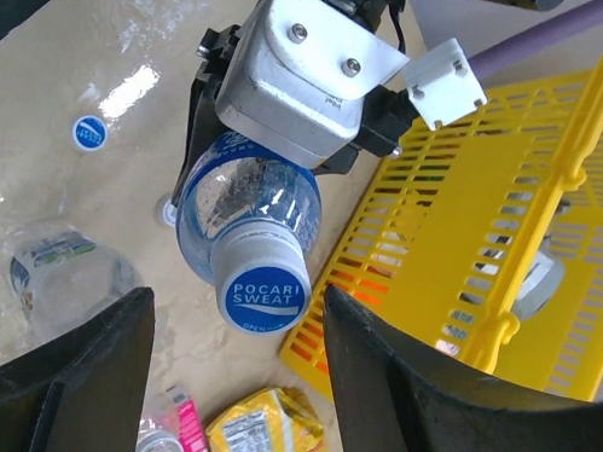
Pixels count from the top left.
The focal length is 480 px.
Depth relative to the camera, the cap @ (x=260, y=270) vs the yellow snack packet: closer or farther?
closer
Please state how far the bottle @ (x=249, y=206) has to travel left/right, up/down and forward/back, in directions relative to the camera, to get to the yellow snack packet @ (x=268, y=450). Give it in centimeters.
right: 2.9 cm, then down: 25.4 cm, then forward: 37.9 cm
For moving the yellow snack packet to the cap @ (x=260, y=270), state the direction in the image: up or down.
up
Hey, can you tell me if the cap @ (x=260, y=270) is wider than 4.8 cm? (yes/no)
no
